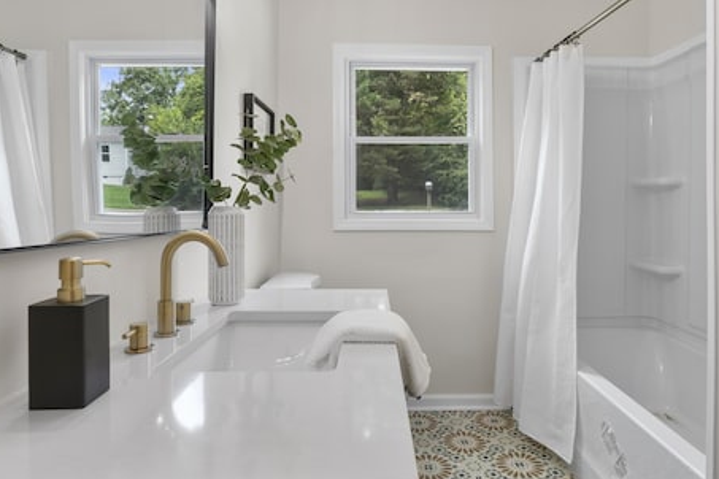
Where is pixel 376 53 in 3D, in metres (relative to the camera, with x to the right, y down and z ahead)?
(0.11, -1.08, 2.66)

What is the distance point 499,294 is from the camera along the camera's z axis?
2.74m

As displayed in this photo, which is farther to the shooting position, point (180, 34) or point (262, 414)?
point (180, 34)

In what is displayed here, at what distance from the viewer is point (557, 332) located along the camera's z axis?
6.91 feet

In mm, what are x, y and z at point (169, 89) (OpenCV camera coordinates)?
(-480, -383, 1206)

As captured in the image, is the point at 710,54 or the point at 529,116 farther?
the point at 529,116

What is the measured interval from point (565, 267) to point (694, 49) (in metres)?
1.33

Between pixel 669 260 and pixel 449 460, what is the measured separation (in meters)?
1.63

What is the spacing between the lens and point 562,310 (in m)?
2.09

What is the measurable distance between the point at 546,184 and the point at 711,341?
1283 mm

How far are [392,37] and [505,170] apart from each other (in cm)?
101

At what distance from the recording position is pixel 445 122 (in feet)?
9.04

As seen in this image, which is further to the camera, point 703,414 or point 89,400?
point 703,414

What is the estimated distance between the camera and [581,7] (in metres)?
2.62

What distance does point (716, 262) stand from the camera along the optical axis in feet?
3.27

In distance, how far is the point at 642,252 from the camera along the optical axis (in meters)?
2.69

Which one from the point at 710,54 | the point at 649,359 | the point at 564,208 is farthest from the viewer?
the point at 649,359

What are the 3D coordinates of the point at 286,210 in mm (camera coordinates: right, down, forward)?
(-412, -175, 2730)

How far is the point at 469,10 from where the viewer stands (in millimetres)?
2633

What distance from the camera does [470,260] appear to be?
8.95 feet

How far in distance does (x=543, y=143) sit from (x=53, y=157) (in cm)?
203

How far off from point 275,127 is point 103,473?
2.23 metres

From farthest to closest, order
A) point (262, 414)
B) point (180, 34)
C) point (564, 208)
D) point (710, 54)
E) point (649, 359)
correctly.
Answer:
point (649, 359)
point (564, 208)
point (180, 34)
point (710, 54)
point (262, 414)
